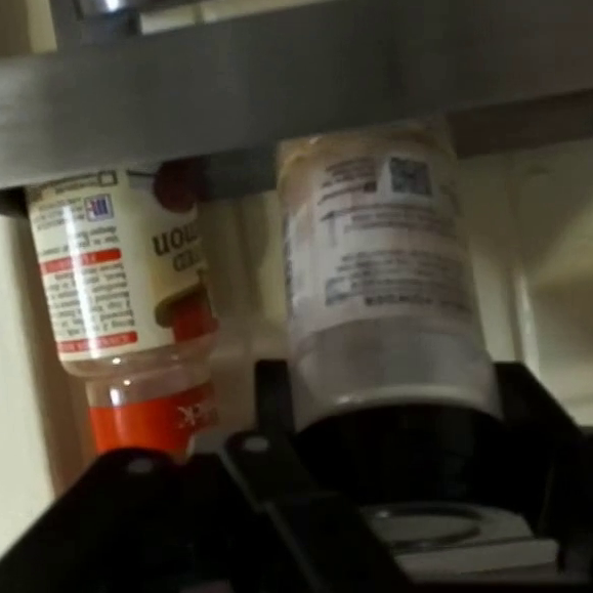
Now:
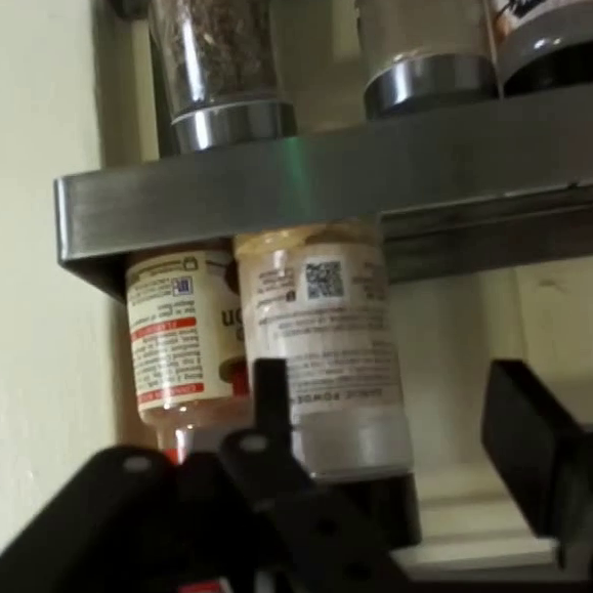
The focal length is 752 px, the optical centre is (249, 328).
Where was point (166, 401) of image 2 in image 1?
[93, 354]
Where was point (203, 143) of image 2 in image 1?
[111, 2]
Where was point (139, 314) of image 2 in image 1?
[48, 243]
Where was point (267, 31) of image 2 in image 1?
out of view
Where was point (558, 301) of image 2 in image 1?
[548, 193]
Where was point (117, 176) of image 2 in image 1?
[1, 74]
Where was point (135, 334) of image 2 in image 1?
[45, 266]
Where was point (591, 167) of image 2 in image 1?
out of view
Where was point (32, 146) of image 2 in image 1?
out of view
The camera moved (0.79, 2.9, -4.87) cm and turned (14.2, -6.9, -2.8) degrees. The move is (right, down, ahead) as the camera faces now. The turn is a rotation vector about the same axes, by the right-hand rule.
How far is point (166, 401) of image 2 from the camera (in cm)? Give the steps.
Same point in image 1: (93, 354)
Lens distortion: small
With the camera's turn undone = (93, 354) rotated by (-14.2, 6.9, 2.8) degrees = (176, 538)
Disparity in y = 538 - 401 = 137 px
Pixels from centre = 538 - 328 = 210 px
Depth = (focal length * move down - pixels from centre * move ahead) / disparity = (752 * 2.9 - 210 * (-4.87)) / 137 = (2180.8 - (-1022.7)) / 137 = 3203.5 / 137 = 23.4 cm
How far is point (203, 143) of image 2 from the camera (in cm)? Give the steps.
Same point in image 1: (111, 2)
Lens distortion: small
With the camera's turn undone = (111, 2) rotated by (-14.2, 6.9, 2.8) degrees = (220, 205)
Disparity in y = 205 - 143 = 62 px
Pixels from centre = 205 - 328 = -123 px
Depth = (focal length * move down - pixels from centre * move ahead) / disparity = (752 * 2.9 - (-123) * (-4.87)) / 62 = (2180.8 - 599.01) / 62 = 1581.79 / 62 = 25.5 cm
